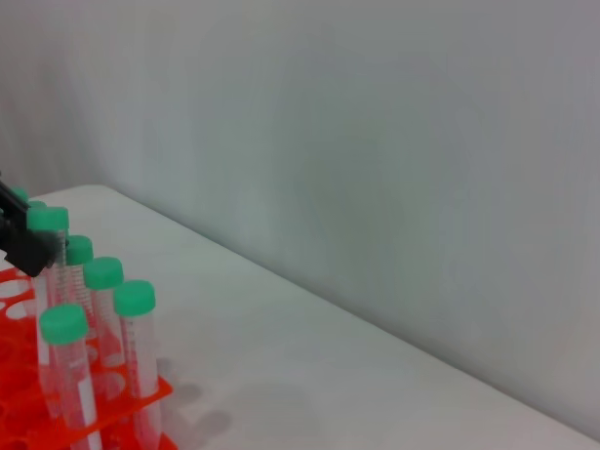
Is the distance from the camera to the surface at [408, 21] greater than the distance to the tubes @ [134, 300]?
=> Yep
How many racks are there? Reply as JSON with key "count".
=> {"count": 1}
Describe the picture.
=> Clear tubes with green caps stand in a red rack on a white surface, with a black gripper part at the left edge and a plain pale wall behind.
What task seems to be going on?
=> Handling capped tubes in a rack
